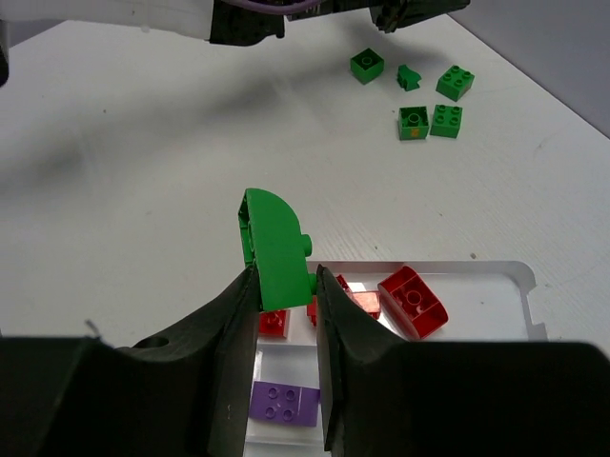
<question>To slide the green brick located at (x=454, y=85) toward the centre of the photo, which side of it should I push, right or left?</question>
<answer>right</answer>
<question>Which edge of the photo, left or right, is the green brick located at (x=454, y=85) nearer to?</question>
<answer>right</answer>
